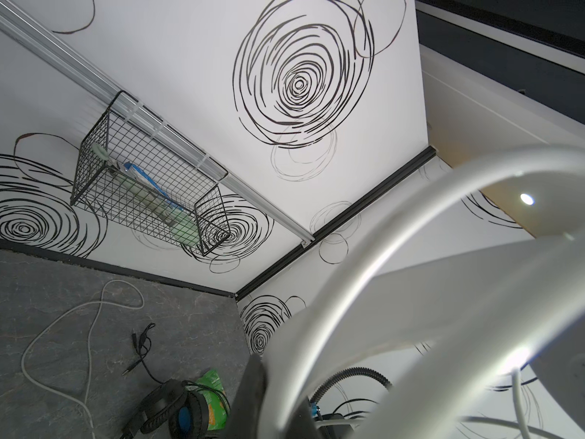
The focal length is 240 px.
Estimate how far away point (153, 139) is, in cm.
48.3
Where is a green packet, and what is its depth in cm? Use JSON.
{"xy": [210, 380], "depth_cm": 70.4}
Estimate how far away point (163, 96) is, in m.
0.47
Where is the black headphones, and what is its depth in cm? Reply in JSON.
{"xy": [174, 404], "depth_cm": 51.7}
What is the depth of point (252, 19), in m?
0.43
